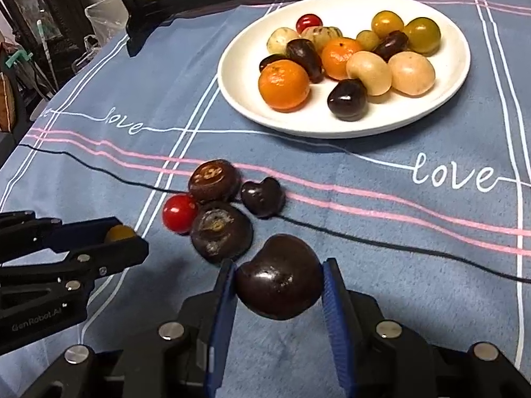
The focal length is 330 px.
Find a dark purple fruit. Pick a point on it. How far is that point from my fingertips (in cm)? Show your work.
Where the fingertips would meet: pixel (284, 276), depth ≈ 12.9 cm
Dark purple fruit: pixel (279, 284), depth ≈ 10.9 cm
Forward = object depth - fingertip depth = 10.9 - 12.9 = -2.0 cm
Right of the fingertips ≈ -0.2 cm
Down from the fingertips ≈ -0.3 cm
Straight-line distance = sqrt(forward^2 + right^2 + down^2) = sqrt((-2.0)^2 + (-0.2)^2 + (-0.3)^2) = 2.0 cm
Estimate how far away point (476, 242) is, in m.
0.19
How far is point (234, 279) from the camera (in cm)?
11.3
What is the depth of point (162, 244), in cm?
25.9
